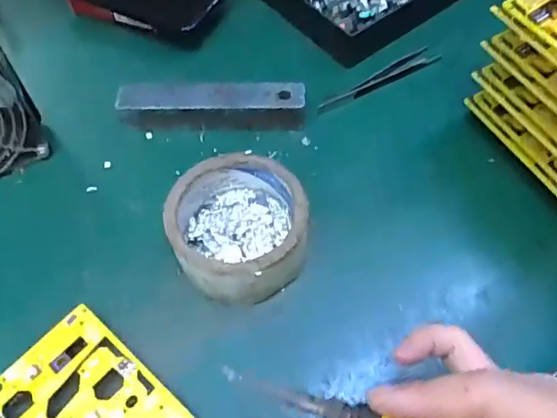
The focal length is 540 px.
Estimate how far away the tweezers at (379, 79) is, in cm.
41.8
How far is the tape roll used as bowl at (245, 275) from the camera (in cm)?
33.8
